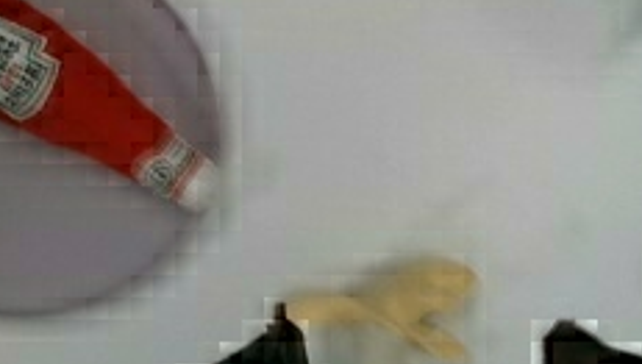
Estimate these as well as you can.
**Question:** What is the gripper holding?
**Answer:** Nothing

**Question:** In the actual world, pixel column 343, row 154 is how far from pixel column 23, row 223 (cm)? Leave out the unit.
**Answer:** 20.7

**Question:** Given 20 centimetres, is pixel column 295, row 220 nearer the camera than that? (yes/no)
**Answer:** No.

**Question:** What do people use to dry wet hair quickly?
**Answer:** A hair dryer

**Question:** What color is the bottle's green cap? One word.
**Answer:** White

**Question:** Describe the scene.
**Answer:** A red Heinz bottle with a white cap lies on a round, greyish-purple plate at the left of a pale surface. A yellowish-tan, irregularly shaped object lies near the bottom. Dark gripper fingertips show along the bottom edge.

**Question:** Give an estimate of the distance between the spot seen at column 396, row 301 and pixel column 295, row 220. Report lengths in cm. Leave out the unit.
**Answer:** 8.2

